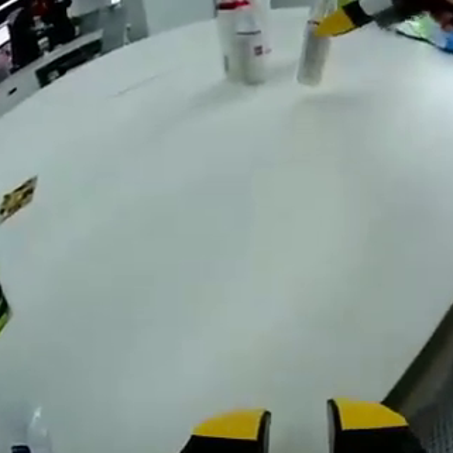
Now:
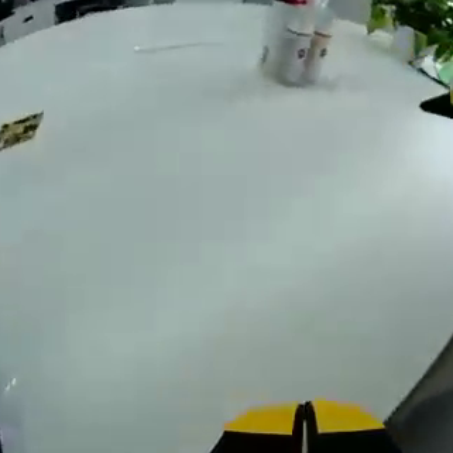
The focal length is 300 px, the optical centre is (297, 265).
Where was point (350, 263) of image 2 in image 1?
[332, 236]
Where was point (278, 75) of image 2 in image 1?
[243, 78]
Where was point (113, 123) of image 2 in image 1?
[99, 167]
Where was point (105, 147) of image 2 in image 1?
[95, 190]
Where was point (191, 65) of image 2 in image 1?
[162, 93]
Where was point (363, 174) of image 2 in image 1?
[340, 147]
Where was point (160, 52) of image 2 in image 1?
[133, 90]
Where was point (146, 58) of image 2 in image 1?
[121, 99]
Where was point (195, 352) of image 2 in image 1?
[188, 350]
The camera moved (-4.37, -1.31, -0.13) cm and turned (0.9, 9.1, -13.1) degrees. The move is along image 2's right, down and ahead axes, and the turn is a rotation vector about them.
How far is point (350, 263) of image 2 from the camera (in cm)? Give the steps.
Match in image 1: (332, 236)
Lens distortion: small
With the camera's turn undone = (332, 236) rotated by (-0.9, -9.1, 13.1) degrees = (290, 244)
Parallax in x = 290 - 350 = -60 px
Pixels from centre = 290 - 297 = -7 px
Depth = (focal length × move right - pixels from centre × move ahead) / parallax = (300 × (-4.37) - (-7) × (-0.13)) / (-60) = (-1311 - 0.91) / (-60) = -1311.91 / (-60) = 21.9 cm
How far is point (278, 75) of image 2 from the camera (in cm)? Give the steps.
Match in image 1: (243, 78)
Lens distortion: too large to triangulate
Depth by eye ≈ 35.5 cm
